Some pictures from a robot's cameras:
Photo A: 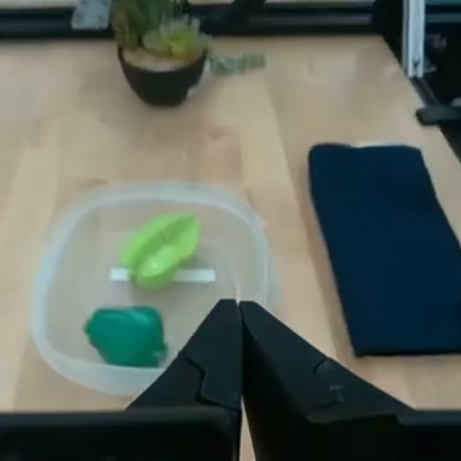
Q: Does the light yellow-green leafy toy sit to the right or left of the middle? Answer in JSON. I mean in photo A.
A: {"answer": "left"}
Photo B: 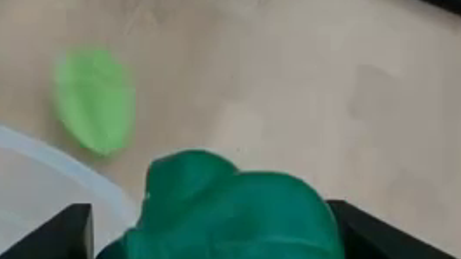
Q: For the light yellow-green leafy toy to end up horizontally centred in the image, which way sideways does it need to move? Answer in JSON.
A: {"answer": "right"}
